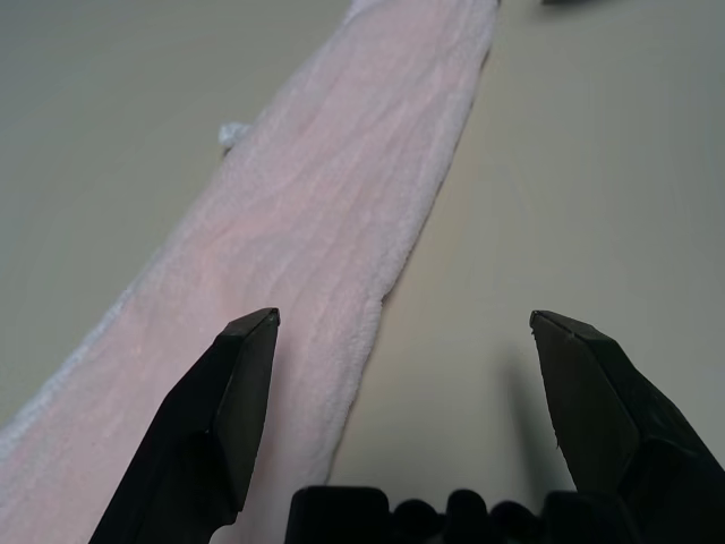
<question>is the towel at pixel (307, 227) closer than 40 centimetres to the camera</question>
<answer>Yes.</answer>
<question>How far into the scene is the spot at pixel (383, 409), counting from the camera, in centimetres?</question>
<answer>~15.9 centimetres.</answer>
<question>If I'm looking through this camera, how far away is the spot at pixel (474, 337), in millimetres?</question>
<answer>~168 millimetres.</answer>
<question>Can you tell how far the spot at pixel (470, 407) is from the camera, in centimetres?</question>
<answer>~15.2 centimetres.</answer>
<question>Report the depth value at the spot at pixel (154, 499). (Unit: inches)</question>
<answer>~2.5 inches.</answer>
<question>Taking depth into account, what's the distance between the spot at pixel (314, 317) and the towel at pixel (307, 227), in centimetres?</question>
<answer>~4.4 centimetres.</answer>
